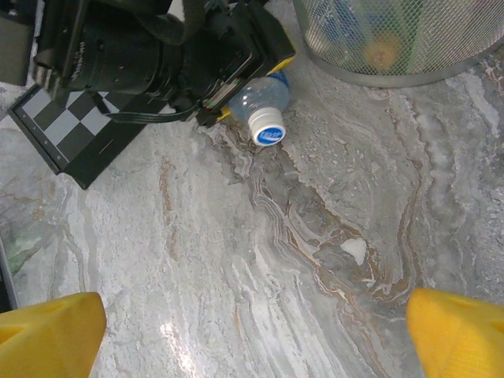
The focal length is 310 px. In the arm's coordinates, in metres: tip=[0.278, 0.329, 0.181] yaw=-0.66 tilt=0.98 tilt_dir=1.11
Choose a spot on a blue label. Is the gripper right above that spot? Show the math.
Blue label: pixel (272, 135)
Where the gripper would land: (319, 337)
Error right in the image ≈ -0.018 m
Error up in the image ≈ 0.163 m
Image right, in the arm's axes = (cos(yaw), sin(yaw)) = (cos(-0.66), sin(-0.66)) = (0.790, -0.613)
Image up, in the arm's axes = (-sin(yaw), cos(yaw)) = (0.613, 0.790)
Move = error right × image right + error up × image up = -0.018 × (0.790, -0.613) + 0.163 × (0.613, 0.790) = (0.086, 0.140) m
New position = tip + move = (0.278, 0.329) + (0.086, 0.140) = (0.364, 0.469) m
Length of the move = √(0.086² + 0.140²) = 0.164 m
Lined up (within 0.02 m)? 0.164 ≥ 0.02, so no
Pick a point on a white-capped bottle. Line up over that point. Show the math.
White-capped bottle: pixel (257, 105)
Where the gripper would land: (319, 337)
Error right in the image ≈ -0.026 m
Error up in the image ≈ 0.185 m
Image right, in the arm's axes = (cos(yaw), sin(yaw)) = (cos(-0.66), sin(-0.66)) = (0.790, -0.613)
Image up, in the arm's axes = (-sin(yaw), cos(yaw)) = (0.613, 0.790)
Move = error right × image right + error up × image up = -0.026 × (0.790, -0.613) + 0.185 × (0.613, 0.790) = (0.093, 0.162) m
New position = tip + move = (0.278, 0.329) + (0.093, 0.162) = (0.371, 0.491) m
Length of the move = √(0.093² + 0.162²) = 0.187 m
Already lined up (within 0.02 m)? 0.187 ≥ 0.02, so no
